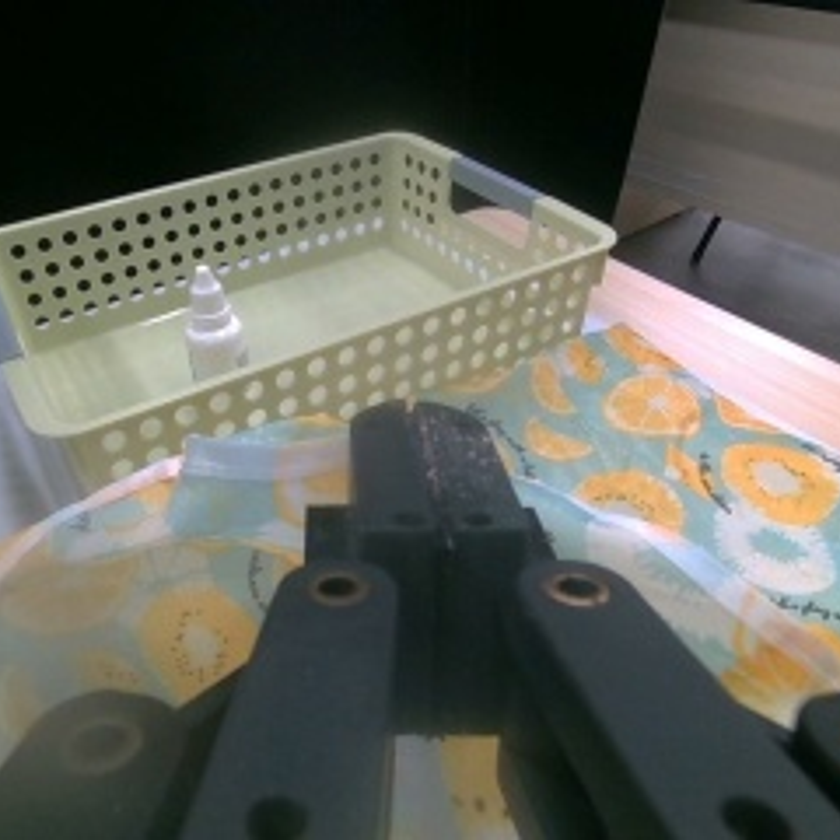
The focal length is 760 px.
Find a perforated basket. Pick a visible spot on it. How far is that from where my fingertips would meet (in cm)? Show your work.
Where the fingertips would meet: at (402, 463), depth ≈ 11.2 cm
Perforated basket: at (302, 372), depth ≈ 32.3 cm
Forward = object depth − fingertip depth = 32.3 − 11.2 = 21.1 cm
Right of the fingertips ≈ -2.5 cm
Down from the fingertips ≈ -2.6 cm
Total distance = √(forward² + right² + down²) = √(21.1² + (-2.5)² + (-2.6)²) = 21.4 cm
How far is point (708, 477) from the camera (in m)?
0.330
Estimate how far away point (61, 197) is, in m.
0.860
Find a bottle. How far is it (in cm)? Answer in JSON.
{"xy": [215, 323], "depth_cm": 38.1}
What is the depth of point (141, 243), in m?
0.467
